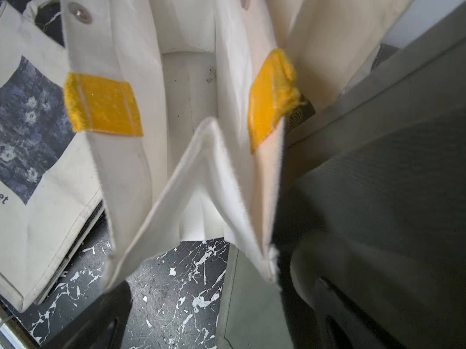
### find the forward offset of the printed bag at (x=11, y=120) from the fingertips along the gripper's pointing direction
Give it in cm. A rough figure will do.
That'd be 25 centimetres.

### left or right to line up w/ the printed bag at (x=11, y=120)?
Going by the photo, left.

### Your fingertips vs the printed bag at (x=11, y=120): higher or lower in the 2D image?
In the 2D image, the fingertips appear lower than the printed bag at (x=11, y=120).

